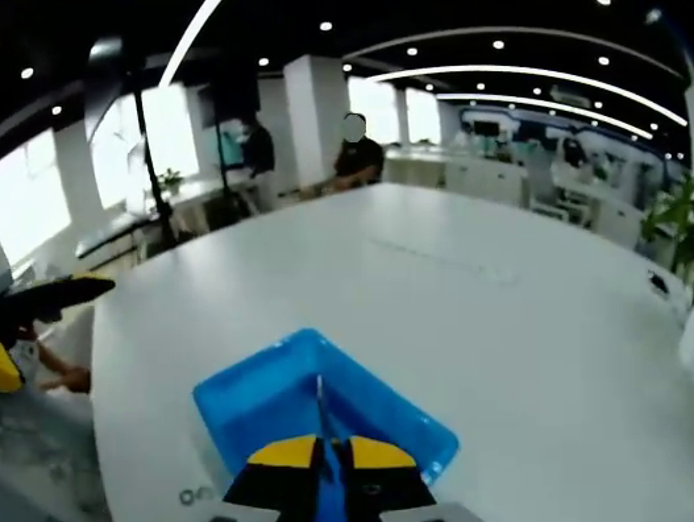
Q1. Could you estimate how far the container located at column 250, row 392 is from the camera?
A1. approx. 21.2 cm

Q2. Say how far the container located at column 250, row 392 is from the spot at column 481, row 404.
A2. approx. 20.9 cm

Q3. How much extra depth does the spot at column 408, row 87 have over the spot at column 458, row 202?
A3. approx. 415.9 cm

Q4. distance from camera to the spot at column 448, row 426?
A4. approx. 19.2 cm

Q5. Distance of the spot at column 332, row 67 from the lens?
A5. approx. 322.5 cm

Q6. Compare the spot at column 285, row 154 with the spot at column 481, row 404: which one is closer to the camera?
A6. the spot at column 481, row 404

